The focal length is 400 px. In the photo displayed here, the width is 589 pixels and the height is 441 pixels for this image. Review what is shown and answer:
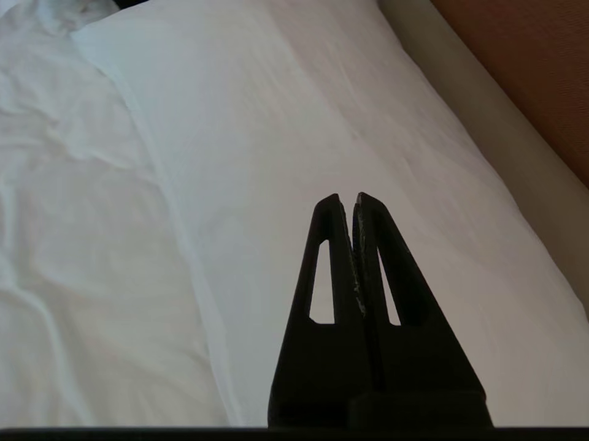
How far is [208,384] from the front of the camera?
1.432 ft

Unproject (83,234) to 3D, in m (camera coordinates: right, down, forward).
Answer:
(-0.257, 0.017, 0.502)

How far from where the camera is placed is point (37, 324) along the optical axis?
1.468 ft

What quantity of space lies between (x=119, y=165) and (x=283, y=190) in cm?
30.5

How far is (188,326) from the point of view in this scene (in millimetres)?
463

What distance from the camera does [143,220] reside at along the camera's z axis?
1.700 feet

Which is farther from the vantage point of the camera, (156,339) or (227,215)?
(156,339)

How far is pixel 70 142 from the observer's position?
563 millimetres

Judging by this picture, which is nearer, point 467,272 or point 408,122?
point 467,272

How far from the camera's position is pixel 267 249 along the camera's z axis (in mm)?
344

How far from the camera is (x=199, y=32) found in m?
0.465

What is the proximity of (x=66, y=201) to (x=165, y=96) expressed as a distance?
18.8 centimetres

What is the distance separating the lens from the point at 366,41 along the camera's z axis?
462 millimetres

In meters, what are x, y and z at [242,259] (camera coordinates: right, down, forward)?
(-0.047, 0.035, 0.360)

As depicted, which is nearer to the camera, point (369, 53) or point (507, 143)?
point (369, 53)

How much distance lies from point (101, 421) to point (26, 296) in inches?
6.46

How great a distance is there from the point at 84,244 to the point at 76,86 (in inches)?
10.33

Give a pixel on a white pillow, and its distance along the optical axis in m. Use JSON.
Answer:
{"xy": [309, 141], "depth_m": 0.369}
